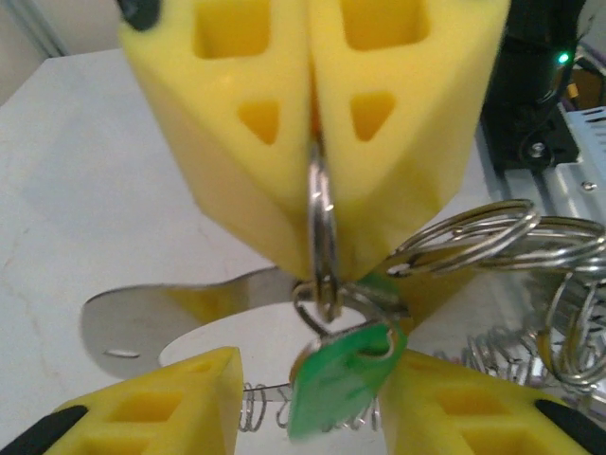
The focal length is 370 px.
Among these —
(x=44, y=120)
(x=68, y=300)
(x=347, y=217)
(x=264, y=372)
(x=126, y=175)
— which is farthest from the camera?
(x=44, y=120)

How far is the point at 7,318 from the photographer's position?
0.336 meters

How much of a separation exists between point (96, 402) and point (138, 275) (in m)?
0.297

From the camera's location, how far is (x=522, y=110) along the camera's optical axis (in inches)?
13.57

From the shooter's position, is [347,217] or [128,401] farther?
[128,401]

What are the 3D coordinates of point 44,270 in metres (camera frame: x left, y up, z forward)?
(0.255, -0.043, 0.364)

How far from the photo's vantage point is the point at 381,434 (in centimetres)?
22.7

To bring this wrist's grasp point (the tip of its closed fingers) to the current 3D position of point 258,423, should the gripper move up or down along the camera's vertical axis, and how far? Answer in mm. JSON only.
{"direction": "down", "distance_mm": 94}

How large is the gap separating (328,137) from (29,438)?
0.203ft

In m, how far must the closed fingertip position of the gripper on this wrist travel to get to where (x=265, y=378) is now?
0.185

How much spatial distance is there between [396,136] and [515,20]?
335 mm

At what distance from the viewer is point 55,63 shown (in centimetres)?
67.1

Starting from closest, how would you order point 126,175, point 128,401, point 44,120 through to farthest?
point 128,401, point 126,175, point 44,120

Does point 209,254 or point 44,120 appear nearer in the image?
point 209,254

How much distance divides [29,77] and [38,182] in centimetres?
33.1

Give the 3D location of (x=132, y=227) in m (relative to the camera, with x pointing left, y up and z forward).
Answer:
(0.175, -0.001, 0.378)

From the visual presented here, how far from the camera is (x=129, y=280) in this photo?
33.8 centimetres

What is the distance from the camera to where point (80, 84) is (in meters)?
0.601

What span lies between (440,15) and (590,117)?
41.0cm

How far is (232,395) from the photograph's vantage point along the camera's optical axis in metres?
0.084

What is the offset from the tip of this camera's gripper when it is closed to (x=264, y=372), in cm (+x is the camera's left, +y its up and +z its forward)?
(2.9, -6.8, 17.1)

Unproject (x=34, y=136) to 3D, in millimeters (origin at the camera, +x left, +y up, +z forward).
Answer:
(384, 130, 526)

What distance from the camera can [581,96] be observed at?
1.216 feet

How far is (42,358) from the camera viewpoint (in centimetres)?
30.4

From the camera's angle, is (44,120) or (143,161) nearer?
(143,161)

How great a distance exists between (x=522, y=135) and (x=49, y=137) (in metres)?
0.585

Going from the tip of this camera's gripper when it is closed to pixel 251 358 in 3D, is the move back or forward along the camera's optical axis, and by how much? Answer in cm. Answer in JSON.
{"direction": "forward", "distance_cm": 17.9}
